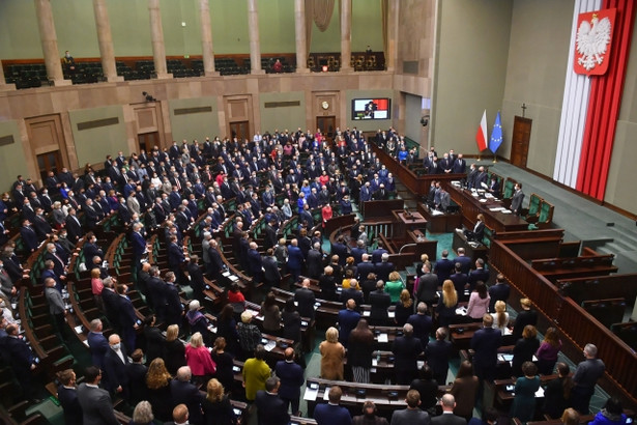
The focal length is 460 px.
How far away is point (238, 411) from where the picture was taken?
5.43 metres

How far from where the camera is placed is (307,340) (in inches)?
295

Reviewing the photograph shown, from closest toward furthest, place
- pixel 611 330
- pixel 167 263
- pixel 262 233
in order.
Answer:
pixel 611 330
pixel 167 263
pixel 262 233

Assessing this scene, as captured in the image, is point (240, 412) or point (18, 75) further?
point (18, 75)

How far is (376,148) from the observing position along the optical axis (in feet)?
68.0

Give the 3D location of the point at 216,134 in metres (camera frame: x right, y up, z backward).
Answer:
(-5.09, 3.92, -22.94)

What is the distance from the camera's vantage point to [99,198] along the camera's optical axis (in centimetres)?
1252

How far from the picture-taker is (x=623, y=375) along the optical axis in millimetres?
6418

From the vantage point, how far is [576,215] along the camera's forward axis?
12.6 metres

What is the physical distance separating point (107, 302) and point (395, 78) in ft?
67.6

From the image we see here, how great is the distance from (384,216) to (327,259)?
16.3 ft

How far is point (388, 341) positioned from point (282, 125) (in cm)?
1901

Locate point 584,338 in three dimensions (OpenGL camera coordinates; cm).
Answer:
(421, -199, -722)

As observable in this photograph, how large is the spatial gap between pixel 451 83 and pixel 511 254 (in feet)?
39.6

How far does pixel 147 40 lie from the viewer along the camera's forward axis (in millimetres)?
23547

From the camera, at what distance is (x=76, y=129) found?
16938mm

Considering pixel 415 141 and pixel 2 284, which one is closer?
pixel 2 284

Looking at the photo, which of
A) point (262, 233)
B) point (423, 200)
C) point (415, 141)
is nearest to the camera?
point (262, 233)

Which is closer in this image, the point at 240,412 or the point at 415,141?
the point at 240,412

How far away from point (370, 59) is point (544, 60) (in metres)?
11.0

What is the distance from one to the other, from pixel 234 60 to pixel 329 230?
15592 millimetres

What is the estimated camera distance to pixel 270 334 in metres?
7.29

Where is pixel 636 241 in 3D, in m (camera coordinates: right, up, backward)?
(7.63, -0.68, -10.96)
